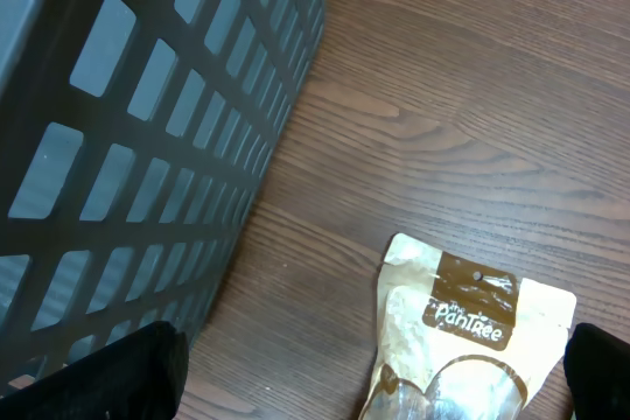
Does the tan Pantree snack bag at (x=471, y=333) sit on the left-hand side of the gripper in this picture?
No
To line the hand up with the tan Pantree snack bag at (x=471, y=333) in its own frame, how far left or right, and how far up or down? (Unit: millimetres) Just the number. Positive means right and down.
[86, 146]
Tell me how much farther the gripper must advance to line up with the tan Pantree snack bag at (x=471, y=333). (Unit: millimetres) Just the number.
155
